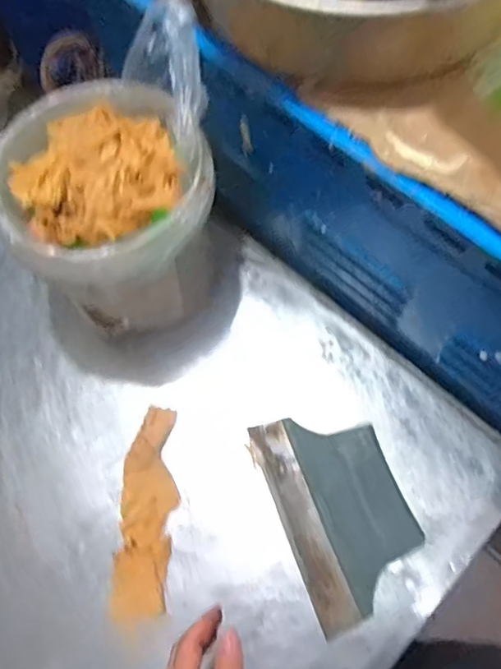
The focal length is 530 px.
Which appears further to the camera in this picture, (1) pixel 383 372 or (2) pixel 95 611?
(1) pixel 383 372

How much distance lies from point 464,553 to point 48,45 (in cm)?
80.1

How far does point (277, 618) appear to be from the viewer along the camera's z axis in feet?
1.653

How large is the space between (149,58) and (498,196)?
325mm

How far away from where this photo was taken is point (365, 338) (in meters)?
0.614

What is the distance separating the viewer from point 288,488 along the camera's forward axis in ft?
1.795

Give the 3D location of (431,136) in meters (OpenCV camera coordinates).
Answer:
(0.142, -0.155, 0.416)

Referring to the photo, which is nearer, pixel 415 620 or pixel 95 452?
pixel 415 620

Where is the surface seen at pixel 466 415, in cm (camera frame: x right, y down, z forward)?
(23.2, 8.7, 57.1)

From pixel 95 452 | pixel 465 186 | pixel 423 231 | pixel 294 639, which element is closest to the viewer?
pixel 465 186

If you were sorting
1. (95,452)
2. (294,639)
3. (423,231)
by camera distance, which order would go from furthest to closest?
(95,452), (294,639), (423,231)

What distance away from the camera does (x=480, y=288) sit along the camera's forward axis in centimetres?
42.7

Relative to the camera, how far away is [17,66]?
2.350 ft

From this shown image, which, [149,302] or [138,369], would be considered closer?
[149,302]

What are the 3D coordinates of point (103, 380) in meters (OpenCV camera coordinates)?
(-0.167, 0.052, 0.604)

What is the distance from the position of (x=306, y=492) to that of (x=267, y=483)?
42 mm

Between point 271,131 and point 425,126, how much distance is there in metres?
0.146

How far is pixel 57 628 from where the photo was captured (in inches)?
19.94

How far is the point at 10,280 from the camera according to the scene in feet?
2.134

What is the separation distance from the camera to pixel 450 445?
55.9 cm

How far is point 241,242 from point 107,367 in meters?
0.229

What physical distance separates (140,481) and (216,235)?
0.317 meters

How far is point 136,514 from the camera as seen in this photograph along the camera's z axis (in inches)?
21.34
